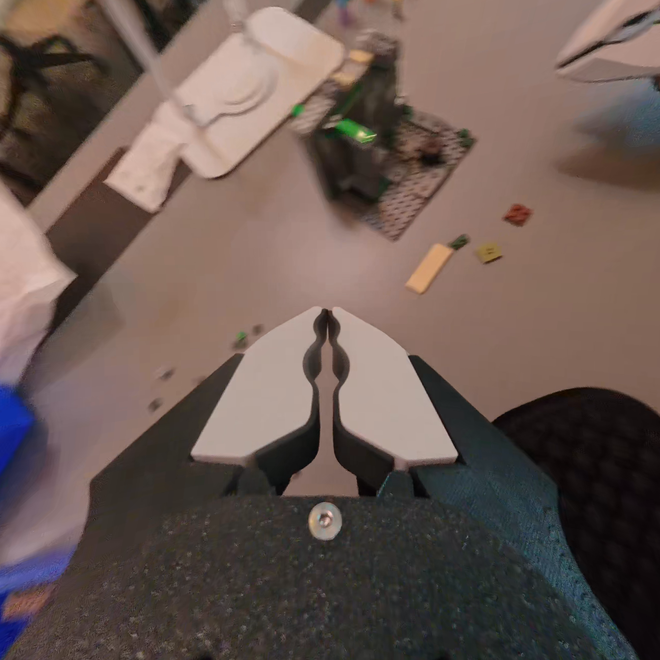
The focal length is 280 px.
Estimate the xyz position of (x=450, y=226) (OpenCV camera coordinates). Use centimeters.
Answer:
(11.2, -9.7, 25.9)

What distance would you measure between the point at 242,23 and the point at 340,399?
48.7cm

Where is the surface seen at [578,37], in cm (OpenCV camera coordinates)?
(16.6, -19.6, 18.5)

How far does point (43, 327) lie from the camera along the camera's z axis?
0.326m

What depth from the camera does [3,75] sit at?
1.846m

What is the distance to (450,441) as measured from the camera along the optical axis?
0.068 m

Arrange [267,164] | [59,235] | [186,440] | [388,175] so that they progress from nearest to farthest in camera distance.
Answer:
[186,440] → [388,175] → [267,164] → [59,235]

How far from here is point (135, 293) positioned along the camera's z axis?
0.327 m

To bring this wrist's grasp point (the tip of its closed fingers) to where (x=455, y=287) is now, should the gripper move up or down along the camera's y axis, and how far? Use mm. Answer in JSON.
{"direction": "up", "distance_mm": 28}

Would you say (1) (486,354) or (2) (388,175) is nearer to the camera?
(1) (486,354)

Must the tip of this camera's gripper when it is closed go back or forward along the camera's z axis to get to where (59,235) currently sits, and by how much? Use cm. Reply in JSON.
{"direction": "forward", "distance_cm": 23.2}

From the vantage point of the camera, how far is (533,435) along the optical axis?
0.644ft

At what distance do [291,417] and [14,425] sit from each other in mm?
388

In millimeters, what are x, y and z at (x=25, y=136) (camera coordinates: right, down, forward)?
(-1808, -1149, 1645)

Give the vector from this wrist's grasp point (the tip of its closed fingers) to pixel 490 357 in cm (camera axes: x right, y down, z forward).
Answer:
(13.4, 3.2, 8.6)

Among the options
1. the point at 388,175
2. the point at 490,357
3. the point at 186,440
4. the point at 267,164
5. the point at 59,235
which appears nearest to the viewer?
the point at 186,440

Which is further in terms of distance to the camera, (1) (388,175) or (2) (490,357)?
(1) (388,175)

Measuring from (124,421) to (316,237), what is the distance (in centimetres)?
28.2

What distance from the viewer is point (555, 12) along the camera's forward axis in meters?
0.278

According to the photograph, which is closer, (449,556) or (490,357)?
(449,556)

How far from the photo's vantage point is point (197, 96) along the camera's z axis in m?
0.363

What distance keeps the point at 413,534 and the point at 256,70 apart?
0.471 meters

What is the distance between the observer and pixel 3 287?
0.301 m

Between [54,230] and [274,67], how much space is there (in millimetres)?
364

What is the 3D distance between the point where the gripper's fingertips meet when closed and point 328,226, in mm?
175

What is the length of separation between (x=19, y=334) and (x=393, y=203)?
0.419 metres

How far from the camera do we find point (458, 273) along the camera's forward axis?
0.249 metres
